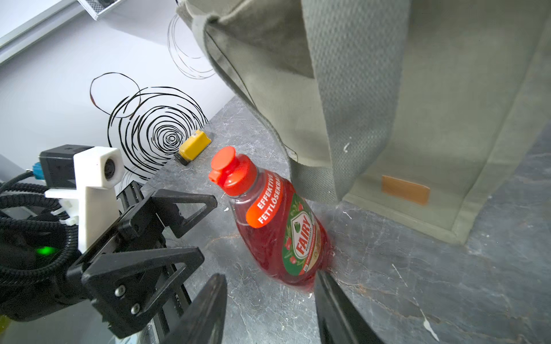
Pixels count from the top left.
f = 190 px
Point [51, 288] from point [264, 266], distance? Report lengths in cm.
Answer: Around 20.0 cm, point to point.
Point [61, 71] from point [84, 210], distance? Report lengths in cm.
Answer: Around 54.9 cm, point to point.
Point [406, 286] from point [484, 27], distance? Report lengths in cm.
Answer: Around 22.6 cm, point to point.
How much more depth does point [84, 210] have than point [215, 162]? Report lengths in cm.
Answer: Something like 3.3 cm.
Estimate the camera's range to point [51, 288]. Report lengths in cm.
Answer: Depth: 18.0 cm.
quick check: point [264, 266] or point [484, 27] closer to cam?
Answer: The closer one is point [484, 27].
